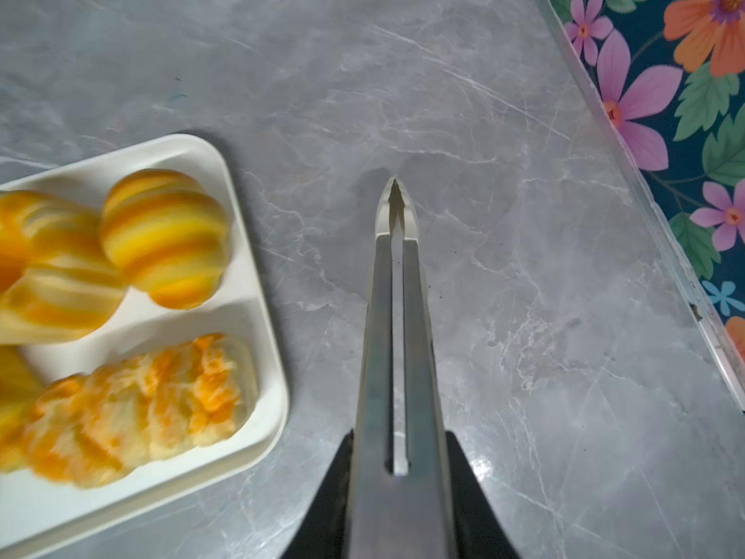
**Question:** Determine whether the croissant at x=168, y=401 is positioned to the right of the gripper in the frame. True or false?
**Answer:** False

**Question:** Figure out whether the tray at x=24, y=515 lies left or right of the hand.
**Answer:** Left

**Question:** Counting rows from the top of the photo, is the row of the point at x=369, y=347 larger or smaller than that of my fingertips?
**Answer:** Smaller

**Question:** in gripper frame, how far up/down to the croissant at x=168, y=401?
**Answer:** 4.5 cm down

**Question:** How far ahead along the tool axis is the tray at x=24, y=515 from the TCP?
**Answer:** 5.2 cm

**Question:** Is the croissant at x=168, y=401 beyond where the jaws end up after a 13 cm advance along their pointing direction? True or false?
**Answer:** False

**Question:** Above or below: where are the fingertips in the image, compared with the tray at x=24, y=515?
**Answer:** Above

